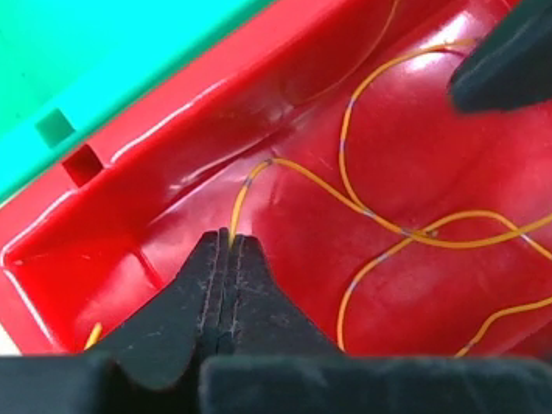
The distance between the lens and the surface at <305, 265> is 0.195 m.
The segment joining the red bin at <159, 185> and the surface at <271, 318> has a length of 0.081 m.
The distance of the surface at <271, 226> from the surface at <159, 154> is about 0.067 m.
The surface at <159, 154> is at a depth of 0.136 m.
